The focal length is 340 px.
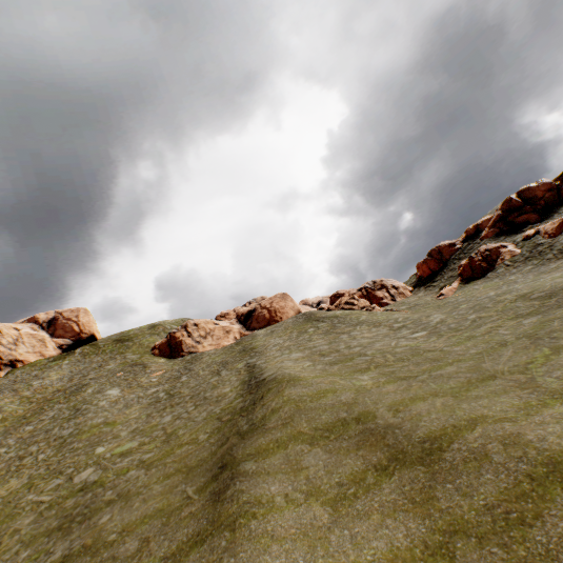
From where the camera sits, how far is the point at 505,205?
4426 cm

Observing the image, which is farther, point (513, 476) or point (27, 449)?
point (27, 449)

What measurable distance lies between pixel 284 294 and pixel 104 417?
31.8 m

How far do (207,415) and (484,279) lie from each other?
31.1 meters

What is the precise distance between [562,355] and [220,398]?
21.1 m

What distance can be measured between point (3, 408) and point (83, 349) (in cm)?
2459

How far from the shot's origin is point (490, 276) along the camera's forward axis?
1381 inches

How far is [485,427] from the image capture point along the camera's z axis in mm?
10029

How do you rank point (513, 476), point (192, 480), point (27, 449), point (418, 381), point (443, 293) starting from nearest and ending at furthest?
point (513, 476) < point (192, 480) < point (418, 381) < point (27, 449) < point (443, 293)

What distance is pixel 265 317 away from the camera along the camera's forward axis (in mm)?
52563

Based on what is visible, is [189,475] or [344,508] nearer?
[344,508]

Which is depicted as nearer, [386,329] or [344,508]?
[344,508]

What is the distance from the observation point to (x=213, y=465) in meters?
14.8

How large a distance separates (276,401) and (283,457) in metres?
5.23

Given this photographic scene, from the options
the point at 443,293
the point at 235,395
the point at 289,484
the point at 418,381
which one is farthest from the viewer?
the point at 443,293

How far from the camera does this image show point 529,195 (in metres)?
42.8

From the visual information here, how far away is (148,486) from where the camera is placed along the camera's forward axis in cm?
1586

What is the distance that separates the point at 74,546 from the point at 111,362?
46348 mm

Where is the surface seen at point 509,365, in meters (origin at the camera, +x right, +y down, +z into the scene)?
(10.09, 3.78, 14.26)

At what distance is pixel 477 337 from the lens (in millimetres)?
19899

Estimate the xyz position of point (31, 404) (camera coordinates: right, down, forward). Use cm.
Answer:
(-3095, 1550, 4194)

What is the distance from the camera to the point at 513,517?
22.6 ft

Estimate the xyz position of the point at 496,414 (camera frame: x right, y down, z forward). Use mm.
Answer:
(7158, 4459, 10664)
